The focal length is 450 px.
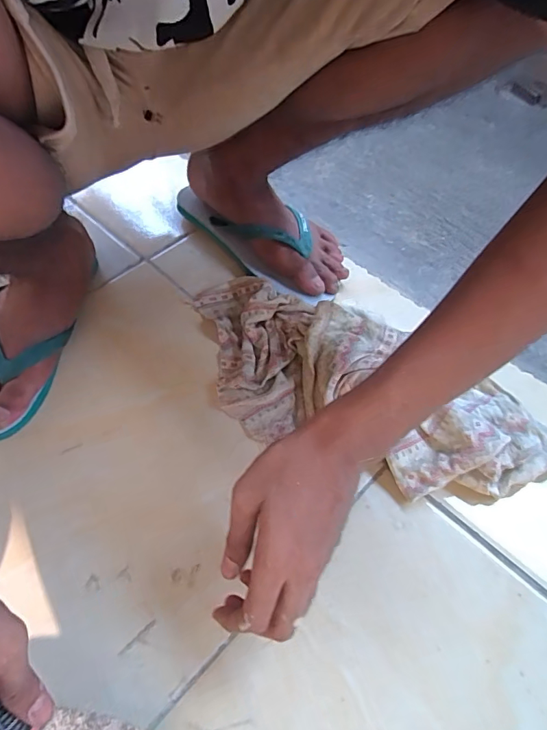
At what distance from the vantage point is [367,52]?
1.060 feet

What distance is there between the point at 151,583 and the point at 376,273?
0.44m

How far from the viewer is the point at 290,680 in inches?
13.85

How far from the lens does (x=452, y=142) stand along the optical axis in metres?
0.77

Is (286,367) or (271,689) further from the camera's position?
(286,367)

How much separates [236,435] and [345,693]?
23.7 cm

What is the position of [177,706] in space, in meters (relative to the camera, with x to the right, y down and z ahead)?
(-0.073, 0.258, 0.344)

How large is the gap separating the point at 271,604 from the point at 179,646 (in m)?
0.13

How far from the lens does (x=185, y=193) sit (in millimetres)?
630

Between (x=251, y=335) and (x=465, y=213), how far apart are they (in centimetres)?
39.0

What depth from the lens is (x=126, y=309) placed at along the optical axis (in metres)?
0.58

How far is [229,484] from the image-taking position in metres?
0.43

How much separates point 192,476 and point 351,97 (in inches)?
14.16

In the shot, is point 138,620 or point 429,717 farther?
point 138,620

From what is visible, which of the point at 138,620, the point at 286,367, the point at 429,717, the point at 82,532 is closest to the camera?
the point at 429,717

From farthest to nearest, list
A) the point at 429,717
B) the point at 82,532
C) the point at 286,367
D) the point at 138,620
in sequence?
the point at 286,367, the point at 82,532, the point at 138,620, the point at 429,717

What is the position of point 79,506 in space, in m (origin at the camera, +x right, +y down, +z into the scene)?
(-0.179, 0.132, 0.428)

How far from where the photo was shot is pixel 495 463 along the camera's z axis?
16.08 inches

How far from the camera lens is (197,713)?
1.119 feet

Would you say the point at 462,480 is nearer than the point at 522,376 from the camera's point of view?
Yes

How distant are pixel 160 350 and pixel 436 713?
429 millimetres

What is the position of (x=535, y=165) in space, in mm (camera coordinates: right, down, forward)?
(422, -321, 718)

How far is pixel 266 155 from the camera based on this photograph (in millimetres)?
507
